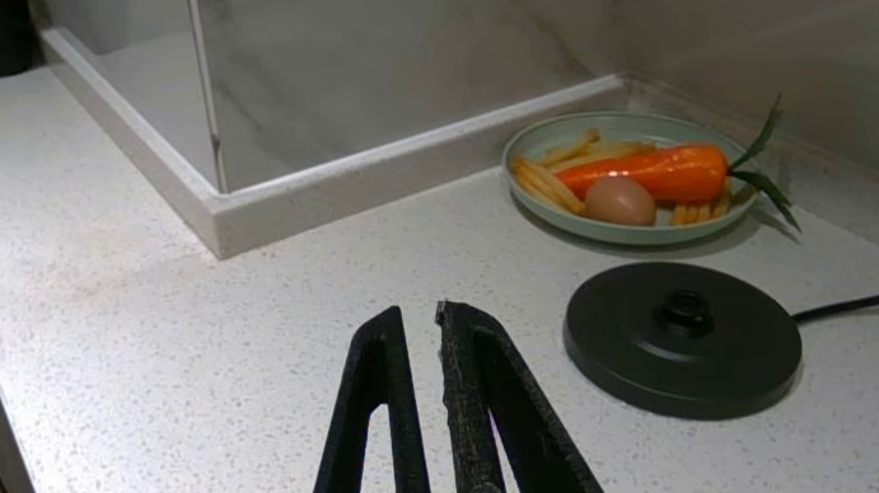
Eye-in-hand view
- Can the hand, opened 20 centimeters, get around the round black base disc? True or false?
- true
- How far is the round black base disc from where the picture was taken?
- Maybe 47.4 centimeters.
